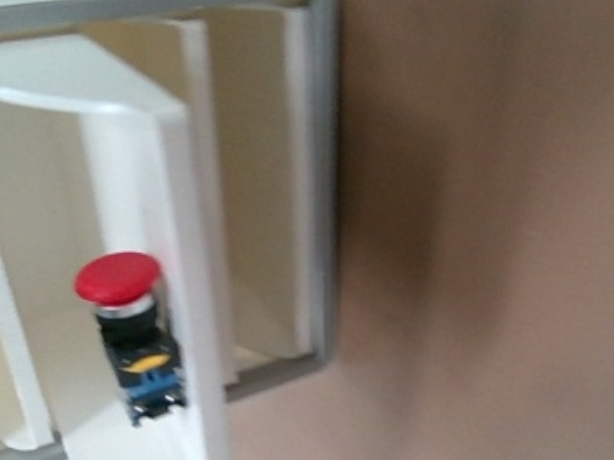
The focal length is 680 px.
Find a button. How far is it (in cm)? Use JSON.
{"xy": [133, 333], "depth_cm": 30.4}
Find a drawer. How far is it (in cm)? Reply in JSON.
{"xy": [170, 135], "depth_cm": 22.8}
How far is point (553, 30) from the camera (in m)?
0.263
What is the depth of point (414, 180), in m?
0.370
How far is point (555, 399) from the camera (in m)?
0.313
